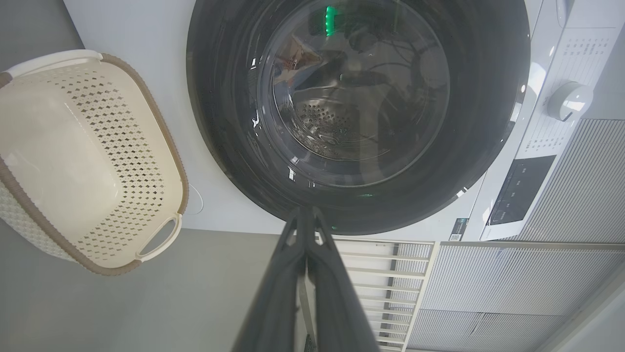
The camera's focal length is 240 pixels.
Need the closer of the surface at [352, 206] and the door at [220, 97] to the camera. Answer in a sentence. The door at [220, 97] is closer.
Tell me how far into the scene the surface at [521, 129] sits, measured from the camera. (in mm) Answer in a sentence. It's roughly 330 mm from the lens.
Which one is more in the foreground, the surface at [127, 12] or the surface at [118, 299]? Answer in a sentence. The surface at [127, 12] is nearer.
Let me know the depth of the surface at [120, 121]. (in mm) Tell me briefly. Approximately 380 mm.
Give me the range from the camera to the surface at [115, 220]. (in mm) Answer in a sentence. I'd say 413 mm.
